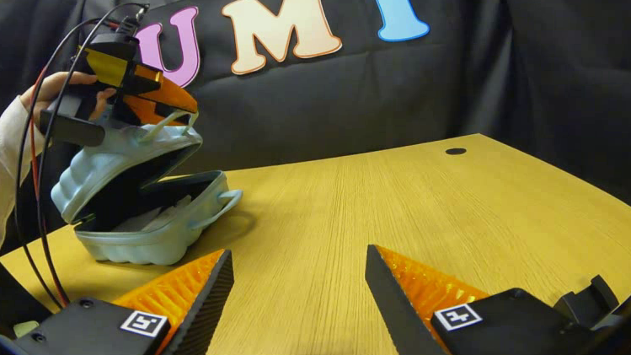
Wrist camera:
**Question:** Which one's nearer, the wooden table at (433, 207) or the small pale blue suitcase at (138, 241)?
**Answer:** The small pale blue suitcase

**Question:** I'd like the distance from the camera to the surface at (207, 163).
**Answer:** 95.7 cm

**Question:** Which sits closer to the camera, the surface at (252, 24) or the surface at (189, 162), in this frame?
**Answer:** The surface at (252, 24)

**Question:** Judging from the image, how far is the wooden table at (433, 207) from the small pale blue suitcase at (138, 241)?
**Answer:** 46.9 cm

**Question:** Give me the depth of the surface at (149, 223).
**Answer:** 49.7 cm

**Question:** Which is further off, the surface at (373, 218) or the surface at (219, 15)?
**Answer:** The surface at (219, 15)

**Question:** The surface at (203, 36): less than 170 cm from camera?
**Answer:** Yes

